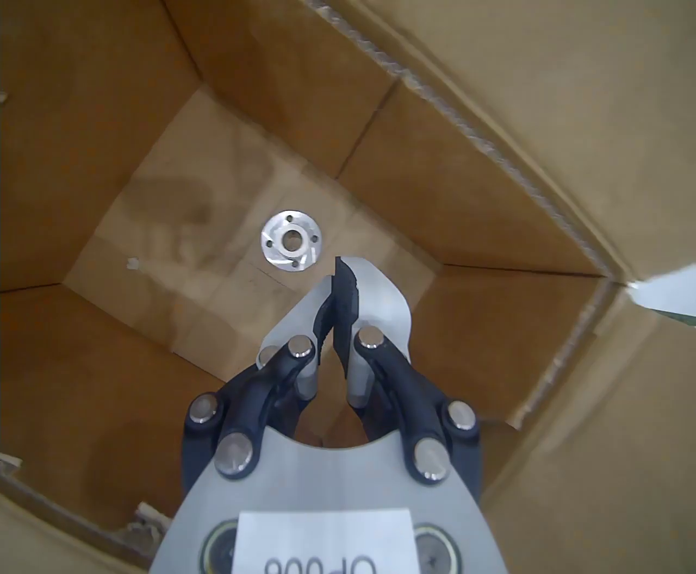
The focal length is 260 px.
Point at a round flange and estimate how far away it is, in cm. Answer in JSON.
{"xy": [291, 238], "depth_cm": 24.1}
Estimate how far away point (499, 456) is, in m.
0.127
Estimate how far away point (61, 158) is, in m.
0.147
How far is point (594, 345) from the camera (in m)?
0.122
